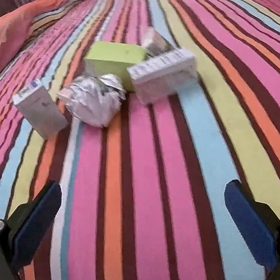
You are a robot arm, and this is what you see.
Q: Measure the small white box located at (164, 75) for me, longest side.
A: 8.4 centimeters
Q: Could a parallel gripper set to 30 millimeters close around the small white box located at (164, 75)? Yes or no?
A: no
